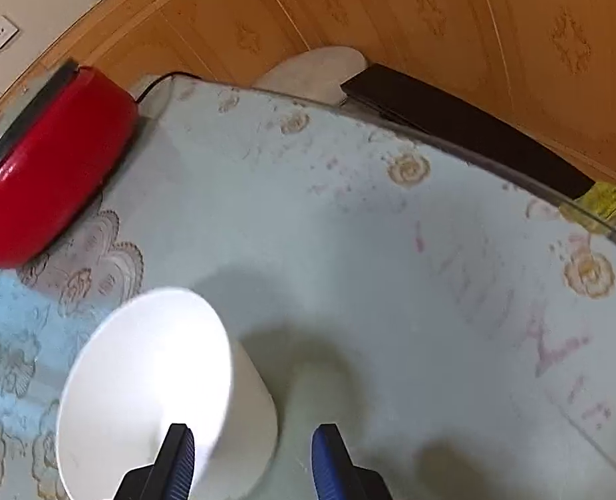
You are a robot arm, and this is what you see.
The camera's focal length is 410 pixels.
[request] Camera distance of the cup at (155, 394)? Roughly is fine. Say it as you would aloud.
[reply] nineteen centimetres
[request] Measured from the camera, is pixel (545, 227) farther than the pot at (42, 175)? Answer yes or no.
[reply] no
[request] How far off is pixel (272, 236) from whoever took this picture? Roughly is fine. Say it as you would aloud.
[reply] twenty-six centimetres
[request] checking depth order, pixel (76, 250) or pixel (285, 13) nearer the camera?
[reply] pixel (76, 250)
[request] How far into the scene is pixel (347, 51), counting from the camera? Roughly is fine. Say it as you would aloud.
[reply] one hundred thirty-five centimetres
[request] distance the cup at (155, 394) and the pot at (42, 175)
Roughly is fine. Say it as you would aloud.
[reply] thirty-five centimetres
